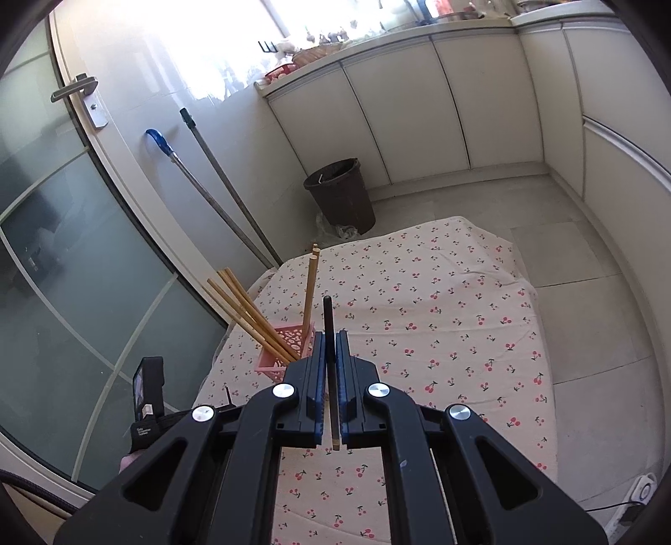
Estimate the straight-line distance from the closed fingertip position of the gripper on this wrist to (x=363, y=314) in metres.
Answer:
0.323

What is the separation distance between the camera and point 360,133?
3.400 ft

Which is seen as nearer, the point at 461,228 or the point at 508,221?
the point at 461,228

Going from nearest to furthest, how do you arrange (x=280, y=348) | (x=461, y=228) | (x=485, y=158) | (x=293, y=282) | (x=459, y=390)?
(x=459, y=390)
(x=280, y=348)
(x=461, y=228)
(x=293, y=282)
(x=485, y=158)

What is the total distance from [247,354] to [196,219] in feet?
1.426

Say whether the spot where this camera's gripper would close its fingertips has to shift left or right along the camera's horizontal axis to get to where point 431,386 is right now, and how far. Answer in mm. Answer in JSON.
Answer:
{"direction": "right", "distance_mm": 133}

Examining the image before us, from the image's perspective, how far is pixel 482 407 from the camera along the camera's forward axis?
0.813 feet

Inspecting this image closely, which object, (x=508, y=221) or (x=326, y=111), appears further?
(x=326, y=111)

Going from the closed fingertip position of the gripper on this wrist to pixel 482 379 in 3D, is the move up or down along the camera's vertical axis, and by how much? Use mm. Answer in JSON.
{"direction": "down", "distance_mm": 96}

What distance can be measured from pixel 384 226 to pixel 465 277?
0.755 m

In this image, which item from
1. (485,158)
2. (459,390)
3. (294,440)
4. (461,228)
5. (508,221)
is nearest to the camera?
(294,440)

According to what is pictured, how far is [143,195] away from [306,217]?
849 millimetres

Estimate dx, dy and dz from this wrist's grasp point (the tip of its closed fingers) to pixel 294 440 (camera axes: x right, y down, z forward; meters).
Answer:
(-0.012, 0.010, -0.066)

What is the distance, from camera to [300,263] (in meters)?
0.663

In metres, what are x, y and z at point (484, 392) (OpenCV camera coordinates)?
(0.194, 0.145, 0.261)

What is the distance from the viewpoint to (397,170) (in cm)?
112.6

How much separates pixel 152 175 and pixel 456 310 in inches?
30.36

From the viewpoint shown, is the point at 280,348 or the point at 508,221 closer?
the point at 280,348

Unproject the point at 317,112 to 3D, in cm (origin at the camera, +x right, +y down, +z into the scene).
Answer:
(-6.2, -75.1, 100.7)

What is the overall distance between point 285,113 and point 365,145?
1.370 ft

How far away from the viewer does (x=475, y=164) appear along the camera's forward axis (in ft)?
3.198

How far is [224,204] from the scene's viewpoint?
0.784 meters

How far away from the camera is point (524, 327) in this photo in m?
0.290

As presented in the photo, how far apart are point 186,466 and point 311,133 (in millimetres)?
1281

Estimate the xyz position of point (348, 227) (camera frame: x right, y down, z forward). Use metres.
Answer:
(0.072, -0.208, 1.066)

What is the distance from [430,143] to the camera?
97.7 centimetres

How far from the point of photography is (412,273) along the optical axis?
0.460m
